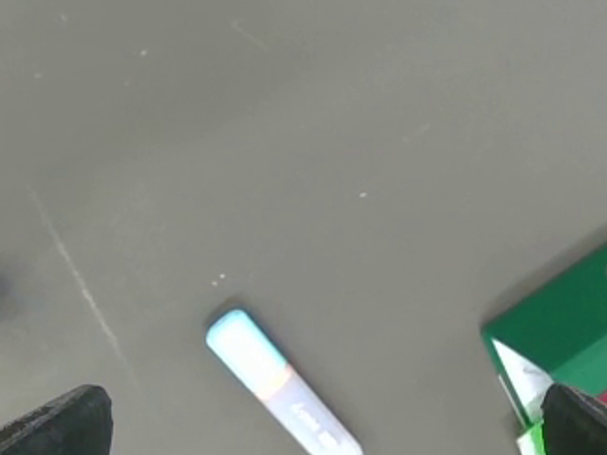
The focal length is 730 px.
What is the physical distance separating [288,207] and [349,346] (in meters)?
0.085

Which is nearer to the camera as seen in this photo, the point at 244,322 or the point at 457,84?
the point at 244,322

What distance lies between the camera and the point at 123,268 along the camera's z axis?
34.8cm

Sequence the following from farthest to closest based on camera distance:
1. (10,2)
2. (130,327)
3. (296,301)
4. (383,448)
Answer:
(383,448)
(296,301)
(130,327)
(10,2)

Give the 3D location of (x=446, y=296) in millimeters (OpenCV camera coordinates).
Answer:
(81, 39, 408)

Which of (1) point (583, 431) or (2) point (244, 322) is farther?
(2) point (244, 322)

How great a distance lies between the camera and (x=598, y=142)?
423 mm

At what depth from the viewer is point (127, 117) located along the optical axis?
337mm

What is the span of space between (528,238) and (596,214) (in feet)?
0.165

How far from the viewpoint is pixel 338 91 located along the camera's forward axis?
367mm

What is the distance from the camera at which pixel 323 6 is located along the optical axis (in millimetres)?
357

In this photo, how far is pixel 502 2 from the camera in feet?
1.270

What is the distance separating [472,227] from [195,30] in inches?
7.09

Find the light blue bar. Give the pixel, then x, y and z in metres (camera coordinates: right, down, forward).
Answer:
(283,394), at (-0.010, 0.086, 0.370)

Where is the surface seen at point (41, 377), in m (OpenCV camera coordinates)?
(-0.123, 0.071, 0.344)

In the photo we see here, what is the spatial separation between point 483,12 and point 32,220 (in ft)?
0.805

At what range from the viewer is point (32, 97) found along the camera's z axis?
1.060 feet

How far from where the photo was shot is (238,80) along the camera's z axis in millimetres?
350
